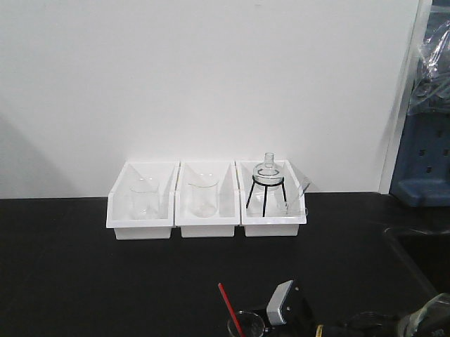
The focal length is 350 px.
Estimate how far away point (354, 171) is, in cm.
104.5
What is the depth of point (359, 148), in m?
1.013
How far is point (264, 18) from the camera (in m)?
0.854
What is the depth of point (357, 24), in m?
0.873
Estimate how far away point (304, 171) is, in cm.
102.5
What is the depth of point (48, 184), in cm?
101.4
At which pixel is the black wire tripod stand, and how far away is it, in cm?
(265, 192), 101.9 cm
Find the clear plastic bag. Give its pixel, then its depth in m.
(431, 94), 0.850 m
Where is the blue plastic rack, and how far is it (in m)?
(420, 178), 1.013 m
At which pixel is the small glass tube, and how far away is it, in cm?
(301, 193), 83.6 cm
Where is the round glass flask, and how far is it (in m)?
(269, 172), 0.892 m
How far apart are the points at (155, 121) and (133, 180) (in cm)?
18.7
